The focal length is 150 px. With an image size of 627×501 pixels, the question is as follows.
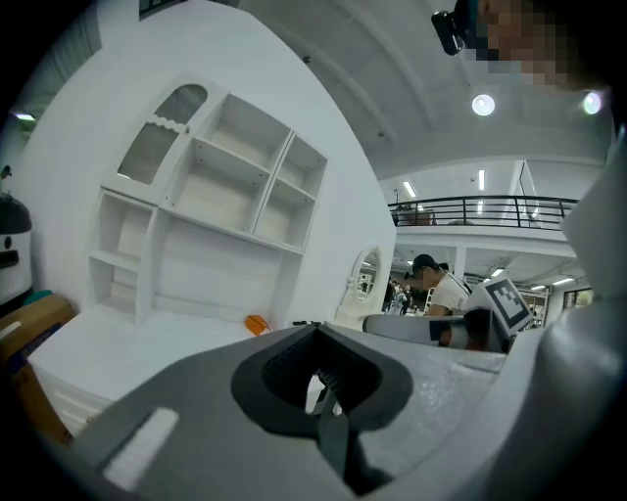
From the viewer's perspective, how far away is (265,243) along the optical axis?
65.9 cm

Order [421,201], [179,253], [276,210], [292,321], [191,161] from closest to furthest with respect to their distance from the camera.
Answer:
[191,161] → [179,253] → [276,210] → [292,321] → [421,201]

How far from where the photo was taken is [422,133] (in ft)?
10.917

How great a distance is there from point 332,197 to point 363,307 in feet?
3.981

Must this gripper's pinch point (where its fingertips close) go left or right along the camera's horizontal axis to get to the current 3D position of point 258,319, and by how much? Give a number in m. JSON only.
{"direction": "left", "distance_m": 0.343}

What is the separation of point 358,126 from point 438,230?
3.951 m

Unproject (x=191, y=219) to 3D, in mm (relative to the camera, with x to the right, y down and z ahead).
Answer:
(-508, -135, 495)

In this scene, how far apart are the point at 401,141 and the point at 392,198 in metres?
2.037

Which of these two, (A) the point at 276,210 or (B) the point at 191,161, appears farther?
(A) the point at 276,210

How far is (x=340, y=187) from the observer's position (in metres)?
1.243

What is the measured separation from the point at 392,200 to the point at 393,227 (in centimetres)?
379.2

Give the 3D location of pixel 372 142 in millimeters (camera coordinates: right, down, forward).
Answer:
(1940, -3780, 4203)

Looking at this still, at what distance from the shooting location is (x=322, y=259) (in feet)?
3.838

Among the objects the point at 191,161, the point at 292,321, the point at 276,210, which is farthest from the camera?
the point at 292,321

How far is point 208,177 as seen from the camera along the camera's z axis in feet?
2.101

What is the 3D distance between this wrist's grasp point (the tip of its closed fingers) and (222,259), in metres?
0.827

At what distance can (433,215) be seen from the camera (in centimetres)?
332.3

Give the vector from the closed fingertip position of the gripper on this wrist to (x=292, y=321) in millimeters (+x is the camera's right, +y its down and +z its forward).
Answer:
(-181, 455, 917)

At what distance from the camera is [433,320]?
10.8cm

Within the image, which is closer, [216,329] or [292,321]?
[216,329]

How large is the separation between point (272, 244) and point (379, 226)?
148.3 cm

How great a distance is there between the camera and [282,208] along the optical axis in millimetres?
935

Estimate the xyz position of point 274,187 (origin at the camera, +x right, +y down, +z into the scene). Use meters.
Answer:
(-0.224, -0.357, 0.754)

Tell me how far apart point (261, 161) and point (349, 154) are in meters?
0.929

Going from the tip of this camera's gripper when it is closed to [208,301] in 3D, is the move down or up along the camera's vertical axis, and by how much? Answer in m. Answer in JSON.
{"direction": "down", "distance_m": 0.221}

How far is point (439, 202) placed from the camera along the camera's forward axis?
10.785ft

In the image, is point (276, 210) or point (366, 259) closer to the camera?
point (276, 210)
